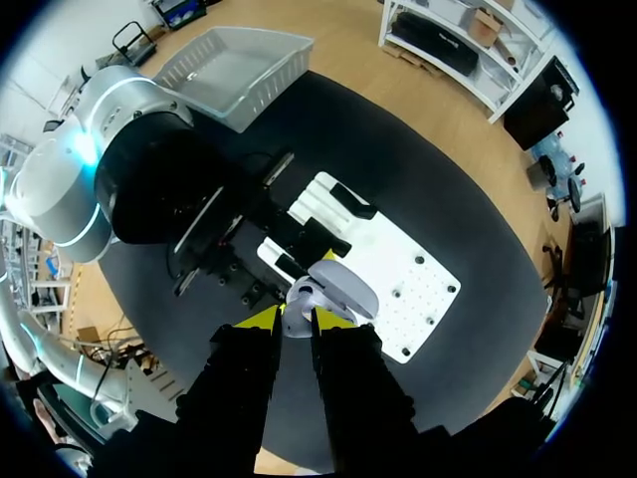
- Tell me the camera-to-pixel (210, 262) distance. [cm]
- 13 cm
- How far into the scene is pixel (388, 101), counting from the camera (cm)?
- 115 cm
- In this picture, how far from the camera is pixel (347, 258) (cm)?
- 29 cm
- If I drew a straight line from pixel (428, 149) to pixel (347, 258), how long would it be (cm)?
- 24 cm
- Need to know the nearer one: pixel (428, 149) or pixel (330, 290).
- pixel (330, 290)
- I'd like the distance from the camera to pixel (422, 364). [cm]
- 26 cm
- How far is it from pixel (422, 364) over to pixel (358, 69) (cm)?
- 174 cm
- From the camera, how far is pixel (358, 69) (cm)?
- 120 cm
